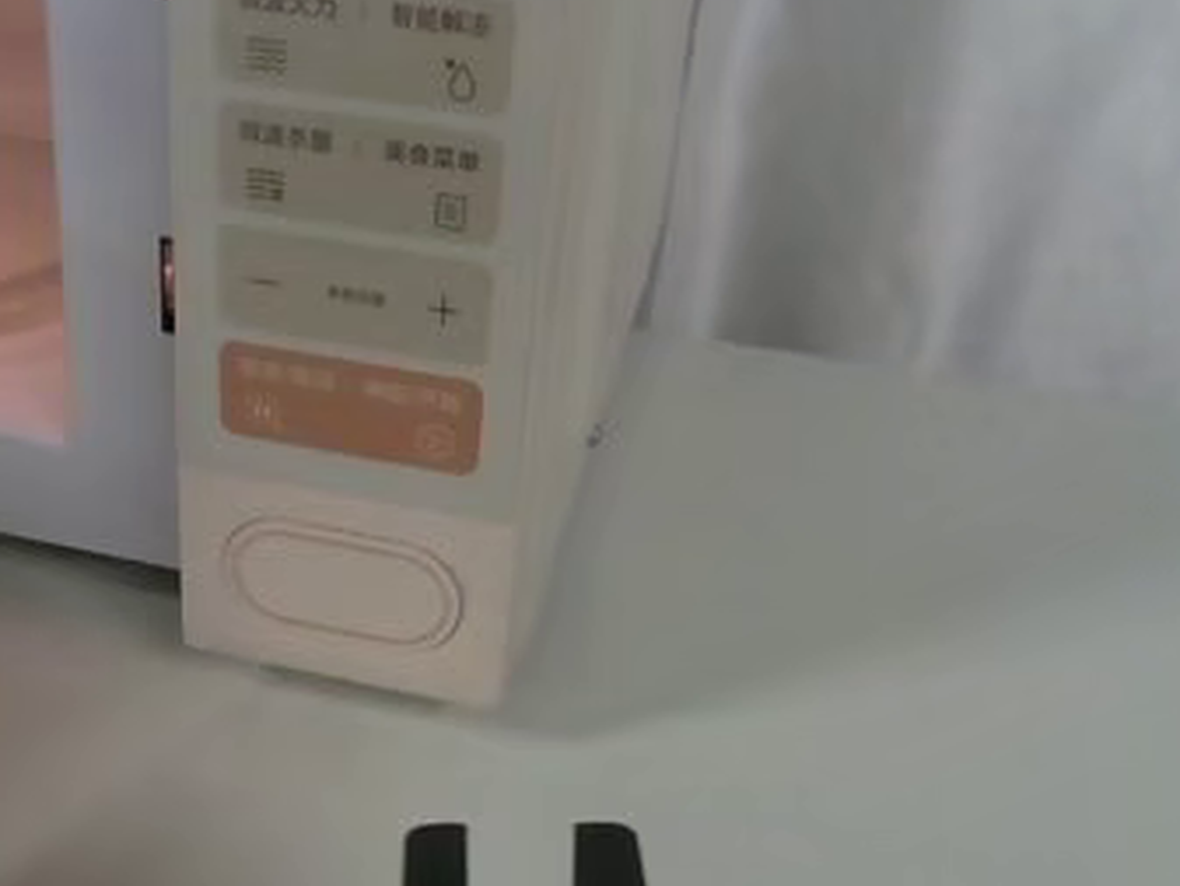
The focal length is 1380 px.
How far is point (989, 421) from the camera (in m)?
0.510
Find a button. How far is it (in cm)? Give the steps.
Pixel: (334, 583)
Opposite edges: (227, 559), (460, 606)
Size in pixels = √((460 - 227)² + (606 - 559)²) = 238 px
Physical size ≈ 5.6 cm
Distance = focal length × physical size / size in pixels = 1380 × 5.6 / 238 = 32.5 cm
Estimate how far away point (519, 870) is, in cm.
30.3
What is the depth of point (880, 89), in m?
0.582
